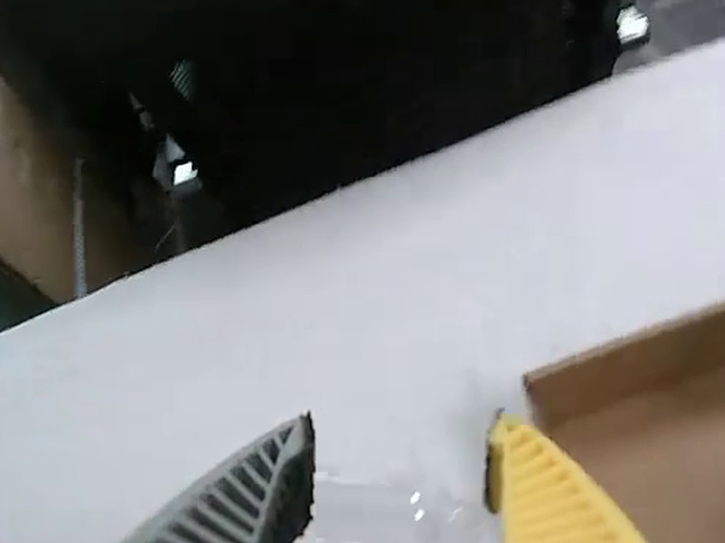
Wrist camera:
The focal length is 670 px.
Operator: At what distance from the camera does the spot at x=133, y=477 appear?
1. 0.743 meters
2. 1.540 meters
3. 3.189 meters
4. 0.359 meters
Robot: 4.
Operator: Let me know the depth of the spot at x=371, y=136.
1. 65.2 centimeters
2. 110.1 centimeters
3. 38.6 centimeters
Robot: 1.
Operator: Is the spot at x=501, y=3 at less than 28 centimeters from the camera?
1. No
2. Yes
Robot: 1.
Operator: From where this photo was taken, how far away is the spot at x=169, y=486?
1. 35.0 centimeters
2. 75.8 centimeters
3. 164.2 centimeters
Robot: 1.
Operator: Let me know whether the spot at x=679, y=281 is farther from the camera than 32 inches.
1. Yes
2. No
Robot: 2.
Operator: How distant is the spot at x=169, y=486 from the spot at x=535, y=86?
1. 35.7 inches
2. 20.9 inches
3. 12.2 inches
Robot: 2.
